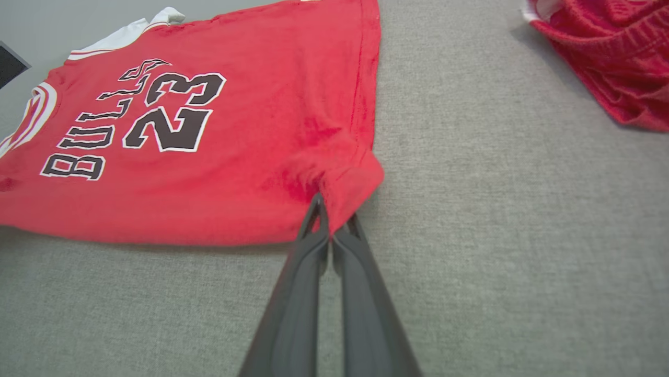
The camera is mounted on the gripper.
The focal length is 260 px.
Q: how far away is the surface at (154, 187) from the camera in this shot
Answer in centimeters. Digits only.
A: 17.5
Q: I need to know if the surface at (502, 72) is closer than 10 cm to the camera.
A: No
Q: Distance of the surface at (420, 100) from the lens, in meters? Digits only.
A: 0.173
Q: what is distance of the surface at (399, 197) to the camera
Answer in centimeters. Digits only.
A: 14.1
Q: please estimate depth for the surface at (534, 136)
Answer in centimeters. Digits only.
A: 14.6
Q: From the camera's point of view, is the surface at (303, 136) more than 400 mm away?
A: No
